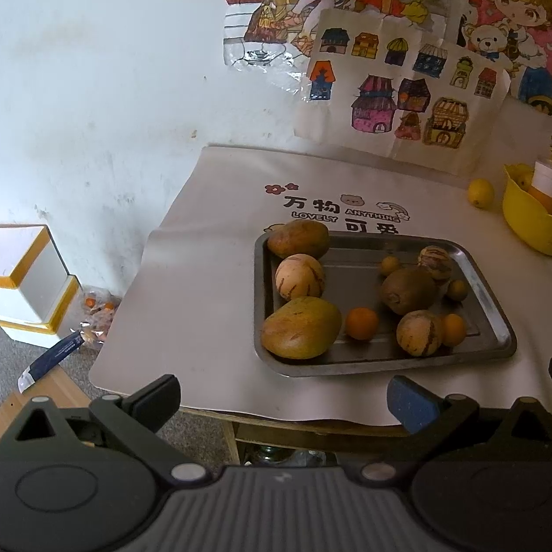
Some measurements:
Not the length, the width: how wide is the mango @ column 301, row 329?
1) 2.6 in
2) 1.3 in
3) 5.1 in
1

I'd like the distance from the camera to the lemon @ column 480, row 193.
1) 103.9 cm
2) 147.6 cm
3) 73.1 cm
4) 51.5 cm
4

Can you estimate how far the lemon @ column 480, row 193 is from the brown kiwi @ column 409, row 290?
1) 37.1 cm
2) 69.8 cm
1

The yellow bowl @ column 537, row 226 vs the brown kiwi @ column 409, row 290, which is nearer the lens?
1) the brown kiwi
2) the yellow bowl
1

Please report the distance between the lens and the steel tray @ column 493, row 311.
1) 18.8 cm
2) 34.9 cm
2

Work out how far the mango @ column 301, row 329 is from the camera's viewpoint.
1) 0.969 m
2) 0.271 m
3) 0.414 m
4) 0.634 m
2

